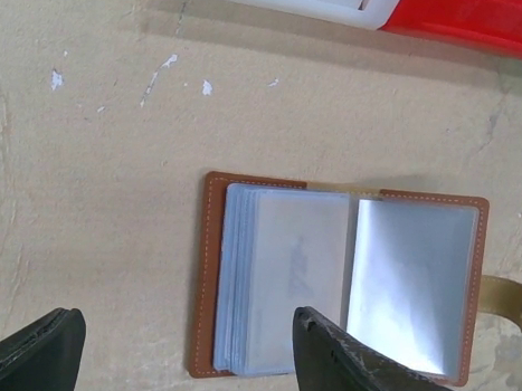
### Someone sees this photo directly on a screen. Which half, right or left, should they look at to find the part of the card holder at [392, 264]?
right

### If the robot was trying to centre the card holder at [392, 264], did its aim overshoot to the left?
yes

